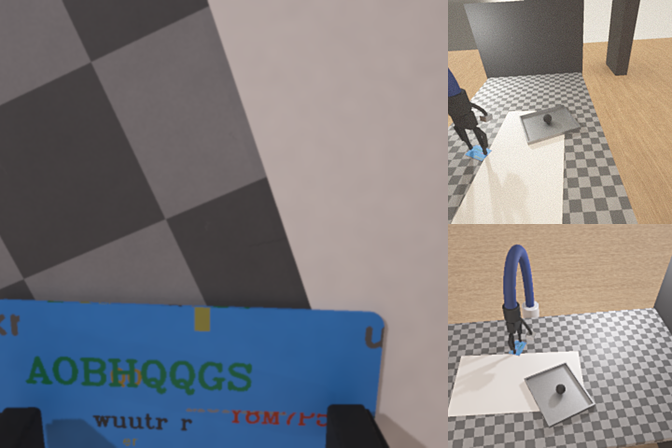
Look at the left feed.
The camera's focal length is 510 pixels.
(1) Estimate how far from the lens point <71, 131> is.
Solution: The camera is 10.4 centimeters from point <71, 131>.
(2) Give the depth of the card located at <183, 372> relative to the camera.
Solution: Around 11.4 centimeters.
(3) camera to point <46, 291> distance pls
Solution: It's 11.3 centimeters away.
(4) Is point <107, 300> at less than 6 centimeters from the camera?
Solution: No.
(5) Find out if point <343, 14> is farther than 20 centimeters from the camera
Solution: No.
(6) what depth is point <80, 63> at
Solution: About 10.1 centimeters from the camera.
